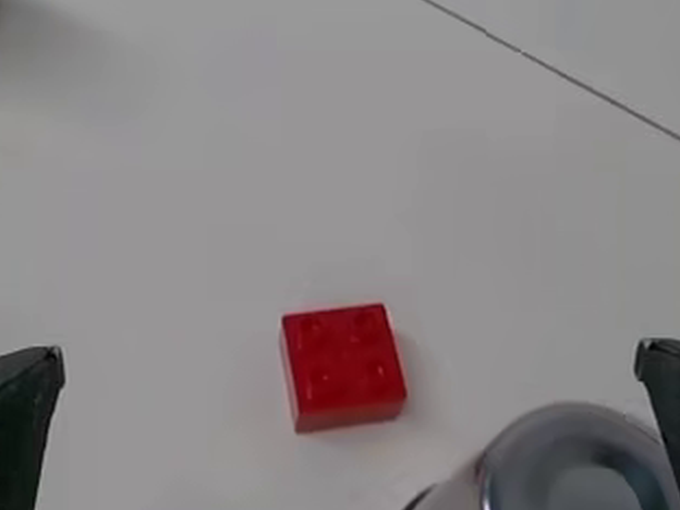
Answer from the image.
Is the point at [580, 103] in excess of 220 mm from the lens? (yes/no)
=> yes
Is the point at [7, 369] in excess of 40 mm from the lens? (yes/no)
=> yes
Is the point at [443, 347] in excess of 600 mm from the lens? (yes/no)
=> no
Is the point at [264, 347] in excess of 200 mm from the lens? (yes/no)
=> yes
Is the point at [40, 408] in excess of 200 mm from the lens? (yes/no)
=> no
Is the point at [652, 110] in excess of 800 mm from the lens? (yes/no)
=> no
